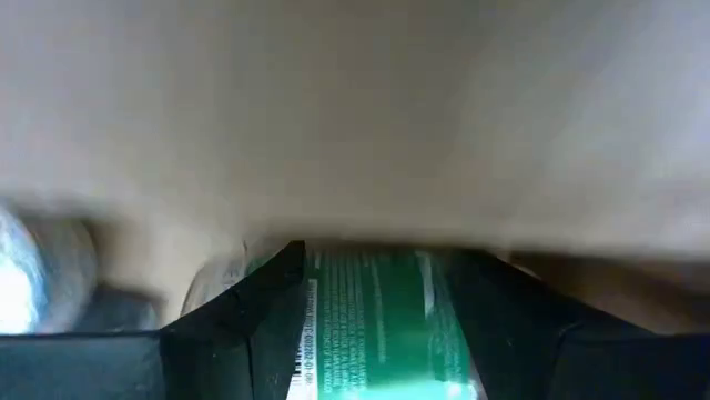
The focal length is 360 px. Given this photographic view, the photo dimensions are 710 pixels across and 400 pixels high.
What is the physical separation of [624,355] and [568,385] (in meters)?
0.01

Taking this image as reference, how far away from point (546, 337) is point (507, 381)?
19 mm

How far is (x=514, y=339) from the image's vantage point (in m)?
0.07

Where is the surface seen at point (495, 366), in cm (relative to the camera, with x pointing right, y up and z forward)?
(3.1, -3.7, 7.8)

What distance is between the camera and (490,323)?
0.08 m

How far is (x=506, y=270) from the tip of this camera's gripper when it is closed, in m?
0.04

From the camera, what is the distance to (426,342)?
0.277 ft

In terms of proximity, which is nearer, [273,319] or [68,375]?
[68,375]

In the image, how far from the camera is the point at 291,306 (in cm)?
7.9

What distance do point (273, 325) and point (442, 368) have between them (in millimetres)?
40

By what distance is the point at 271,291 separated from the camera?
2.82 inches

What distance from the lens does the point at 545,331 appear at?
6.1 cm

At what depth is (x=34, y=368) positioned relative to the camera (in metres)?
0.04

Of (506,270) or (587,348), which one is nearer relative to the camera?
(587,348)

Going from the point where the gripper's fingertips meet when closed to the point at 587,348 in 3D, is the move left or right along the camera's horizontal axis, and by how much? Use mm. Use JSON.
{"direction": "right", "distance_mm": 24}

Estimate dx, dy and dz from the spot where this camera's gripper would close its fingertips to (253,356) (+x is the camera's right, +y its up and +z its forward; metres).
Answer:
(-0.027, -0.007, -0.050)

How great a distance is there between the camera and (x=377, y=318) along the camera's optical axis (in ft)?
0.29

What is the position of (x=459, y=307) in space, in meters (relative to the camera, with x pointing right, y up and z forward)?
(0.029, -0.029, 0.096)

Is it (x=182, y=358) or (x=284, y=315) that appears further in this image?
(x=284, y=315)

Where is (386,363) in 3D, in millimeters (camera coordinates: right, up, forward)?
(8, -37, 81)

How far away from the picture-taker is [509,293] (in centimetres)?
7.3

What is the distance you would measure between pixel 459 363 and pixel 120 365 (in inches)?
2.77

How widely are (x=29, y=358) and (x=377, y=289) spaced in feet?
0.23
